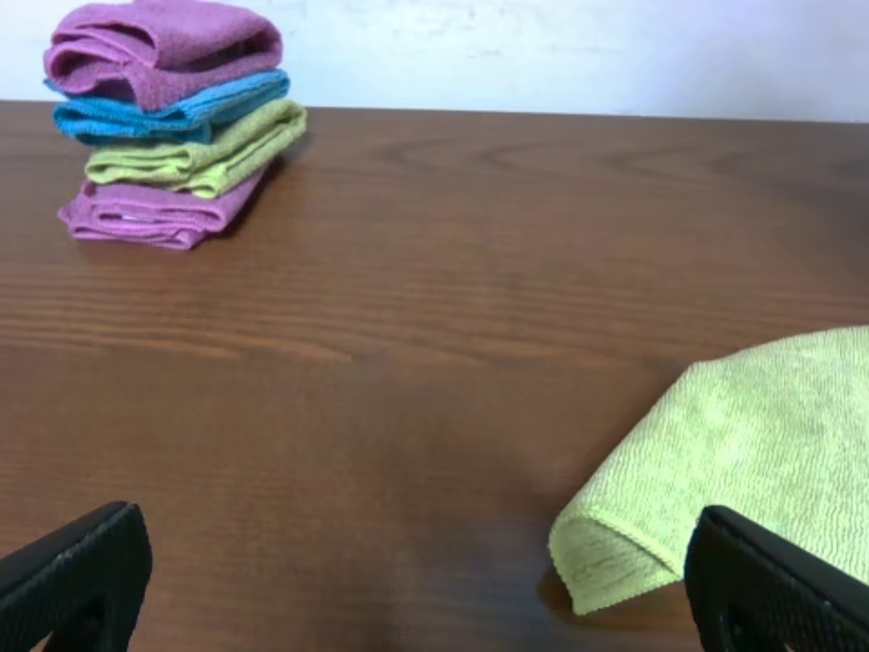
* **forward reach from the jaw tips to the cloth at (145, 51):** 33.1 centimetres
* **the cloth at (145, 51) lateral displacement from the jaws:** 16.7 centimetres to the left
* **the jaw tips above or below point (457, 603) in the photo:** above
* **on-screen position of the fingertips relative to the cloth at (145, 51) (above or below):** below
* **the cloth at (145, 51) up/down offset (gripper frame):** 6.6 centimetres up
